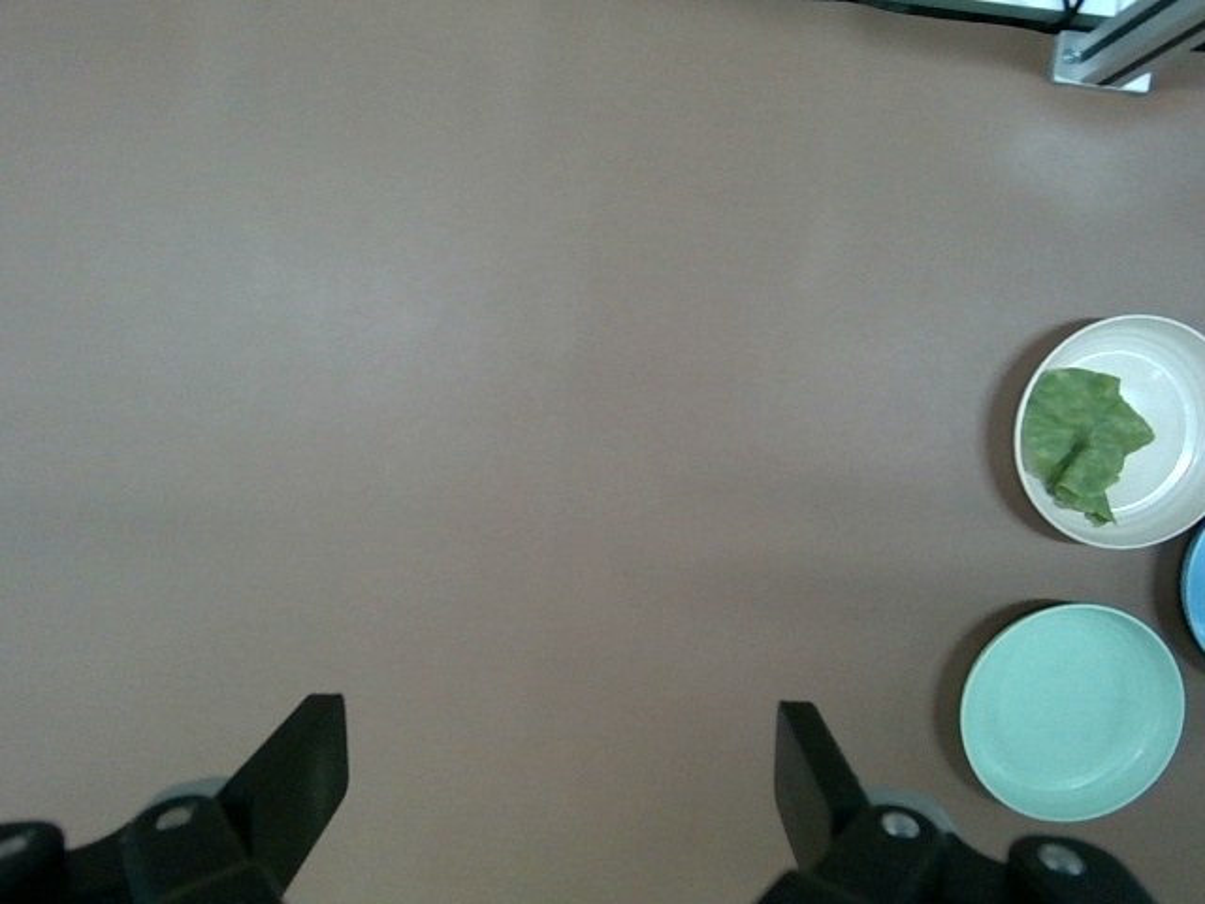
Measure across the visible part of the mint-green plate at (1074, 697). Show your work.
True span ≈ 19.5 cm
Opposite edges: (1072, 605), (1072, 820)
Span in pixels = 820 − 605 = 215 px
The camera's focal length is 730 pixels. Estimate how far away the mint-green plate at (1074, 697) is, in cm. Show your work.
Distance = focal length × true span / span in pixels = 730 × 19.5 / 215 = 66.2 cm
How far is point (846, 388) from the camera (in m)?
0.621
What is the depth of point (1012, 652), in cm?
63.8
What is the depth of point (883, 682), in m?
0.648
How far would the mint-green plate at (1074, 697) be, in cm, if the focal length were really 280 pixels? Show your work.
Distance = focal length × true span / span in pixels = 280 × 19.5 / 215 = 25.4 cm
